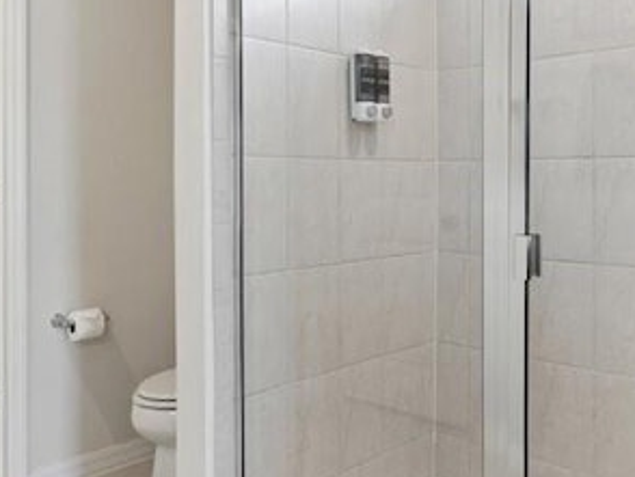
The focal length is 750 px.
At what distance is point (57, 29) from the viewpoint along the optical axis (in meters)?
2.67

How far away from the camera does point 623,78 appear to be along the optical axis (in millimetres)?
2011

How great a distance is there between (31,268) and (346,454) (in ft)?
4.38

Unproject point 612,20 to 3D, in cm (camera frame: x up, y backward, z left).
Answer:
(59, -200, -80)

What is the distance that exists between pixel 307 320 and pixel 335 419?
276 mm

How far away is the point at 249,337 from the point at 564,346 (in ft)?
2.88

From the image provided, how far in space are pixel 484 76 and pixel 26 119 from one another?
5.76ft

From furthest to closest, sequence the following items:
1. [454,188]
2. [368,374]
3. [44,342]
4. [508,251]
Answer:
1. [44,342]
2. [368,374]
3. [454,188]
4. [508,251]

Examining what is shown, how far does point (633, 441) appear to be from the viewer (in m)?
2.13

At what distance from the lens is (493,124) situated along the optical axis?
1.45 m

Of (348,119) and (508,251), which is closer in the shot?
(508,251)

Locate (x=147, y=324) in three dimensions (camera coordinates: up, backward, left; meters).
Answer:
(-0.34, -3.06, 0.68)

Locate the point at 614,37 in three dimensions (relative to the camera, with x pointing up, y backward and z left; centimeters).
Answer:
(55, -201, -81)

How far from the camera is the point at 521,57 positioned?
1.41 m

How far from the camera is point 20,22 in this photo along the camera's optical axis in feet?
8.35

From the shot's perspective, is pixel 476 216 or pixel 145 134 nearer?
pixel 476 216

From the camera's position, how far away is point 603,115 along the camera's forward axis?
2040mm

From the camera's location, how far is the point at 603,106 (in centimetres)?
204

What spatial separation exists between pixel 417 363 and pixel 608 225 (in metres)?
0.67

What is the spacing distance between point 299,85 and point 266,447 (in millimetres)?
952

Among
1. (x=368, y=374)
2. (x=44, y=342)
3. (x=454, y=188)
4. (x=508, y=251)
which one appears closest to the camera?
(x=508, y=251)

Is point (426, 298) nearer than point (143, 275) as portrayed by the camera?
Yes

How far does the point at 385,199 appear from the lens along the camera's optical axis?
1.95 metres
